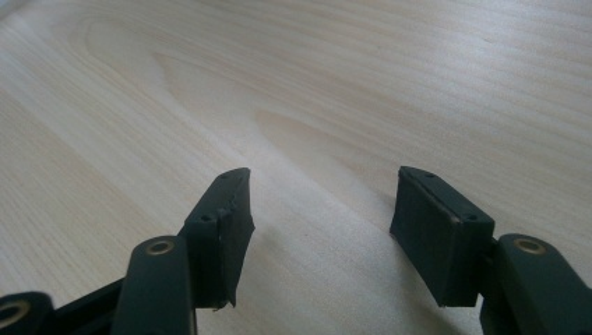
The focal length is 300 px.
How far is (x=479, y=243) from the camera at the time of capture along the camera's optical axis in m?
0.067

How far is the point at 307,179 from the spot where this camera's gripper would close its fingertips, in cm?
1.3

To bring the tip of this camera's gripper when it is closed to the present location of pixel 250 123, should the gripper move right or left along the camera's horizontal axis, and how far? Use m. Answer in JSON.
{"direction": "left", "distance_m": 0.030}

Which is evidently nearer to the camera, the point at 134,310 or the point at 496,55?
the point at 134,310

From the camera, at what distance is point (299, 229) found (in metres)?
0.115

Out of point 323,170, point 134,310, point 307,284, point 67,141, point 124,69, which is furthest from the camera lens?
point 124,69

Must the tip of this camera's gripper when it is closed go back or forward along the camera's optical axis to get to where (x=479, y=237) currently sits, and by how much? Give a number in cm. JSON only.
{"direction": "back", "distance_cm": 4.5}

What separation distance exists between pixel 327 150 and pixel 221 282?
3.01 inches

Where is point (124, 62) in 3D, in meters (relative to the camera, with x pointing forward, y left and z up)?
(0.182, 0.103, 0.064)

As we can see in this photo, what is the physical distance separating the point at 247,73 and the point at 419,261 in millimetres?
124

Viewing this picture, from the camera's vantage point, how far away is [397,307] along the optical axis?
9.7cm

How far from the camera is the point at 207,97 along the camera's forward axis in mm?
157

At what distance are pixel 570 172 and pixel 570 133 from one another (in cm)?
1.8

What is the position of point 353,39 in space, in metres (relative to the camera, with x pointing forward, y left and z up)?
(0.161, -0.031, 0.068)

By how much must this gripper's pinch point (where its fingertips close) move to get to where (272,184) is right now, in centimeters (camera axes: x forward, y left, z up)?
(1.4, 1.8, -0.1)

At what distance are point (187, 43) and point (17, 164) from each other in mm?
110

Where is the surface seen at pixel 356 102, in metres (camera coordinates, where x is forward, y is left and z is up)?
(0.141, -0.028, 0.030)

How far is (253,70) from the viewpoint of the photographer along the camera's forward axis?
16.1 centimetres

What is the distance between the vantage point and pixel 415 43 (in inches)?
6.02

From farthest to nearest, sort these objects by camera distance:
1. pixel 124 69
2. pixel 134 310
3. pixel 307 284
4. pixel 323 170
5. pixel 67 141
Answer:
pixel 124 69
pixel 67 141
pixel 323 170
pixel 307 284
pixel 134 310

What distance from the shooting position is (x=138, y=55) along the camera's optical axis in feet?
0.602

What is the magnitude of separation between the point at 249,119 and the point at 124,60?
99 millimetres

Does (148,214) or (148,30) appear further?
(148,30)

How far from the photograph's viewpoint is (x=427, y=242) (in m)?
0.077

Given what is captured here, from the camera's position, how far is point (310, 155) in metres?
0.130
